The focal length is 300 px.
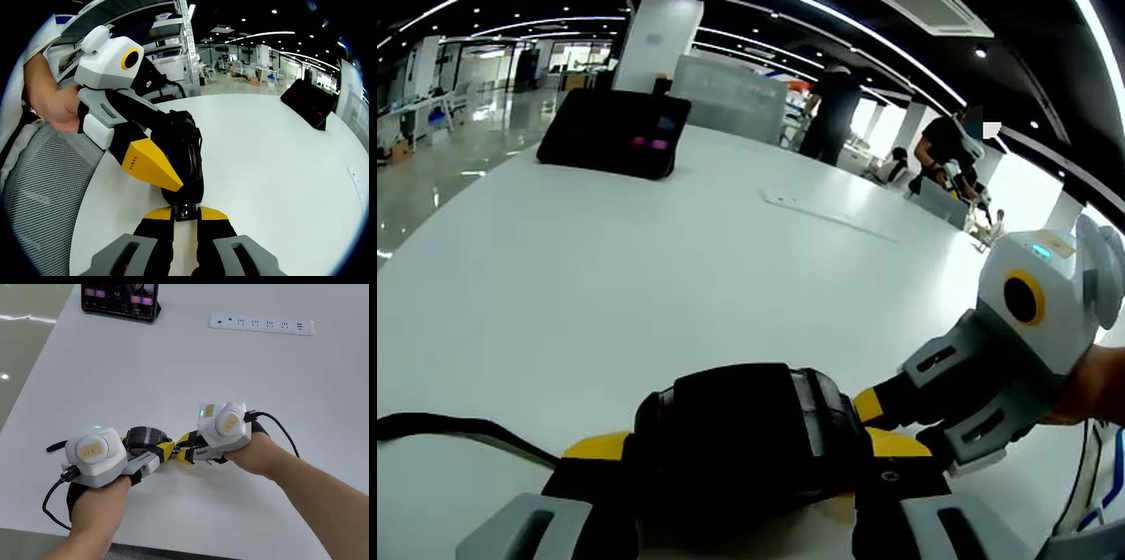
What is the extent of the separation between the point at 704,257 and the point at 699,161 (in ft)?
1.128

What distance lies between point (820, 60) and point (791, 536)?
7278mm

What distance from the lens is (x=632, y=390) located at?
0.159 m

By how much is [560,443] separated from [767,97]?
128.5 centimetres

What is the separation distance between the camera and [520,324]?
0.162 meters

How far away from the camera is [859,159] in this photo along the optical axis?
3.997 meters

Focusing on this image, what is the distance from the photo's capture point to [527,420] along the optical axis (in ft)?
0.380

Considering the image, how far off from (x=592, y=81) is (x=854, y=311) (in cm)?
603.1

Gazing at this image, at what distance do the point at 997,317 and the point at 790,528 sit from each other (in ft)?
0.529

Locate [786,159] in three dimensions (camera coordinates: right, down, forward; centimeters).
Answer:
(10.9, -37.7, 86.8)

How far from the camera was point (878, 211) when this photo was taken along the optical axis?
733 mm

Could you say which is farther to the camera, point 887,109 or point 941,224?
point 887,109

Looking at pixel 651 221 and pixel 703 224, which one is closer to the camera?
pixel 651 221

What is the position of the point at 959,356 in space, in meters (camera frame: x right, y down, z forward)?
(0.119, 0.041, 0.134)

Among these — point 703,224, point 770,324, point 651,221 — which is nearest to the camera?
point 770,324

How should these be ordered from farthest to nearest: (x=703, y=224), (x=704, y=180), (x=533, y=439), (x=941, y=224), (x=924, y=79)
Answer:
(x=924, y=79) → (x=941, y=224) → (x=704, y=180) → (x=703, y=224) → (x=533, y=439)

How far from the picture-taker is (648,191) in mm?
381

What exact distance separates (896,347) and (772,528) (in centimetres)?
22.1

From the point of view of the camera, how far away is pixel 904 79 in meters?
4.140

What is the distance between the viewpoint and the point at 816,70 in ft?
17.612

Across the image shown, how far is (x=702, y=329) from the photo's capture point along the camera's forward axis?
0.217 meters

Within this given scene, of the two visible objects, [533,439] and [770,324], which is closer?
[533,439]

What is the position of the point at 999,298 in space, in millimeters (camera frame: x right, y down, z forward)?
(129, 7, 114)
